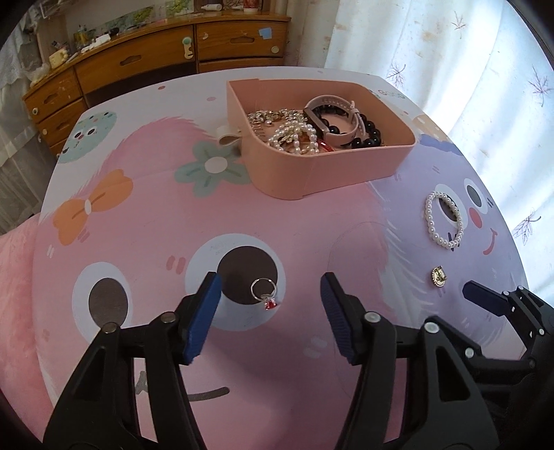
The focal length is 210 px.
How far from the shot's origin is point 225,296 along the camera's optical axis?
0.132 meters

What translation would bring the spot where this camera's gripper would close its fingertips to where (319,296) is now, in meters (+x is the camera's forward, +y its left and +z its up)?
(0.007, -0.033, -0.020)

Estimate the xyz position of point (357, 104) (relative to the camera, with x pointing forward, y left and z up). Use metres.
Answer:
(0.242, -0.116, 0.153)

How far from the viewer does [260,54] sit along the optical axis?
2.121ft

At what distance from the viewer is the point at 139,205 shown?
0.525ft

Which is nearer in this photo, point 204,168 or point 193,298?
point 193,298

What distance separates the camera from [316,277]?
5.68 inches

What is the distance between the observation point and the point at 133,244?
142 mm

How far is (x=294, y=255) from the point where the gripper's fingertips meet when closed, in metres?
0.028

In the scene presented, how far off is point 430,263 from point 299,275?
131 millimetres

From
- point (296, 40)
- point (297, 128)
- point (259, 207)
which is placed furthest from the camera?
point (296, 40)

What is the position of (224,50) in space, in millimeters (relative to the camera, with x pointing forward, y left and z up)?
(590, 176, 618)

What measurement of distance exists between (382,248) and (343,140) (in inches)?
4.45

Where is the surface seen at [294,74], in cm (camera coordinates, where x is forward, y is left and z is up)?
(31.8, -4.0, 25.7)

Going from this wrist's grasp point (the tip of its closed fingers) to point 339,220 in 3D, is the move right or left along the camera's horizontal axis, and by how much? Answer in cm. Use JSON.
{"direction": "right", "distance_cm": 5.6}

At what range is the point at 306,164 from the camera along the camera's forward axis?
0.466ft

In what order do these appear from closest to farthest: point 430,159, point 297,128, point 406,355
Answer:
point 406,355 < point 297,128 < point 430,159

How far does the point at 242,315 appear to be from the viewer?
0.416ft

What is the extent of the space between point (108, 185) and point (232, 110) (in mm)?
147

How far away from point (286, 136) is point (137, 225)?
15.5cm

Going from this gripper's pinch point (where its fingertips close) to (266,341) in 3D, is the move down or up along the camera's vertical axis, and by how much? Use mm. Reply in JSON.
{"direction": "down", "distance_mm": 45}

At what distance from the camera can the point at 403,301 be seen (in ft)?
0.451

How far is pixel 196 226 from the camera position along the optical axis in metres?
0.156

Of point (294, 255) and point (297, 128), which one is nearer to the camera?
point (294, 255)

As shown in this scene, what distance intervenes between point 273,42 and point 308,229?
808 millimetres

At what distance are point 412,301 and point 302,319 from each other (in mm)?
96

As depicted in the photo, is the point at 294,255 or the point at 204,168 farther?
the point at 204,168
